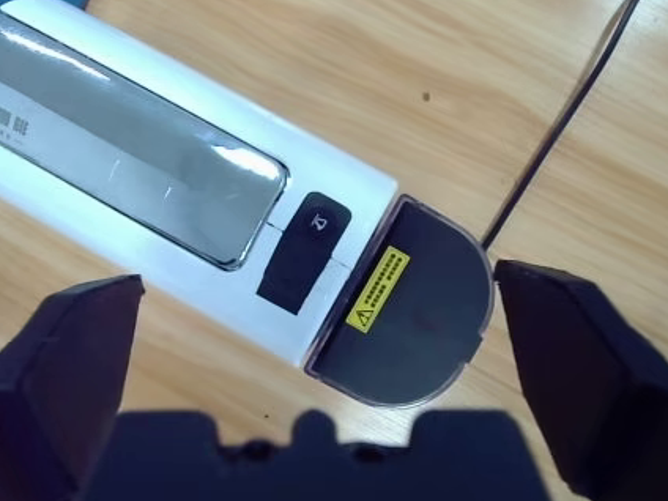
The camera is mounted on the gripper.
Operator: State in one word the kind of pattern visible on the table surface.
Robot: Woodgrain
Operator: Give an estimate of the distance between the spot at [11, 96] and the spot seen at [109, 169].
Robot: 5.1 centimeters
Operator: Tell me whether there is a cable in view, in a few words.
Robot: Yes, there is.
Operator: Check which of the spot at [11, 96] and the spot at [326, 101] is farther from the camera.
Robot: The spot at [326, 101]
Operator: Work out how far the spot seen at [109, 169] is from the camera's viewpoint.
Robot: 19.2 centimeters
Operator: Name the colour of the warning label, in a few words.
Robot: Yellow with black markings
